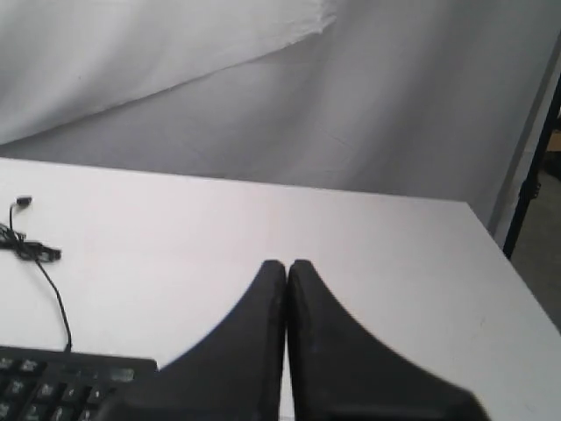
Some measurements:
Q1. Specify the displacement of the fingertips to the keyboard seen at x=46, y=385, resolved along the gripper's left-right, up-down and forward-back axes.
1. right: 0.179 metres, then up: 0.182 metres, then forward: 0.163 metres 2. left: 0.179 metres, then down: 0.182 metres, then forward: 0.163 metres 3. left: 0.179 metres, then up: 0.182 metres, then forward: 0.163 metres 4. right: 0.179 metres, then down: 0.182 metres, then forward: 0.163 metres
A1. 2.

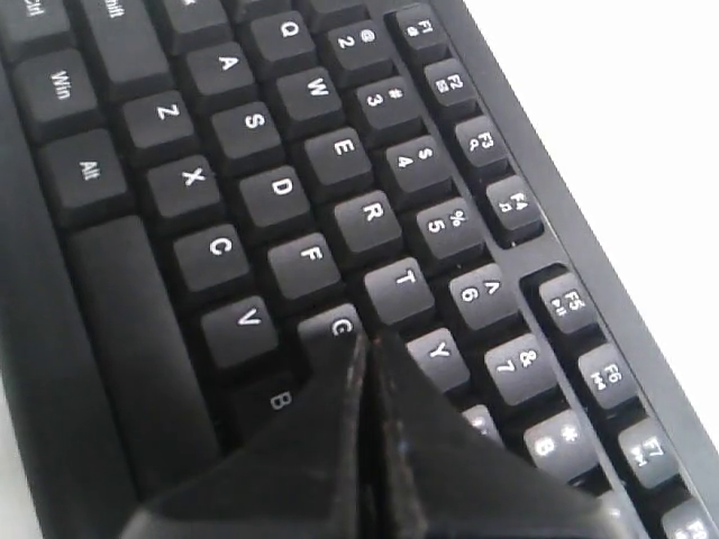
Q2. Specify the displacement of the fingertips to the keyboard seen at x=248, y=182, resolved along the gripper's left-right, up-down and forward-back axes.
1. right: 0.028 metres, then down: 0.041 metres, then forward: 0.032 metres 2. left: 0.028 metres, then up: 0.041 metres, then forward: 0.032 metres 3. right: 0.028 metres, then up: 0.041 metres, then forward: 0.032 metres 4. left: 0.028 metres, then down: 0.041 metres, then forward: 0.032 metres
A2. 2.

